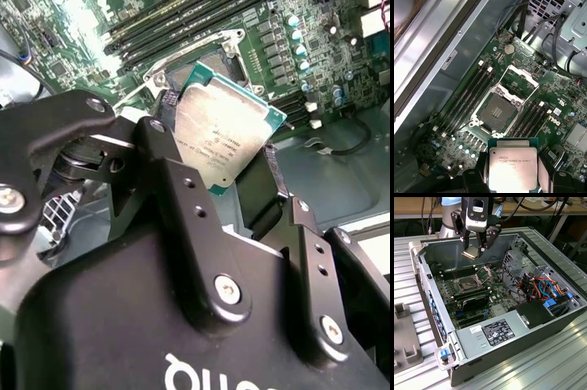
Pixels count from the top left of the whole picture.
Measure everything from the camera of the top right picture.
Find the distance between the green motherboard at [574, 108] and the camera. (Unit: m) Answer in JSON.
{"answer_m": 0.33}

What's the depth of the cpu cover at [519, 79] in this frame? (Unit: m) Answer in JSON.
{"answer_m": 0.33}

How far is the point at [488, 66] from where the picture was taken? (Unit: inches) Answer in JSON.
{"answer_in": 13}

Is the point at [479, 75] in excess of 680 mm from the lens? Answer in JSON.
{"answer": false}

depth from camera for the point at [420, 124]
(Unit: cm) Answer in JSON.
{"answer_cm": 30}

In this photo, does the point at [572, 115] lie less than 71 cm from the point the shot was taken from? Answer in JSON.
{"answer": true}

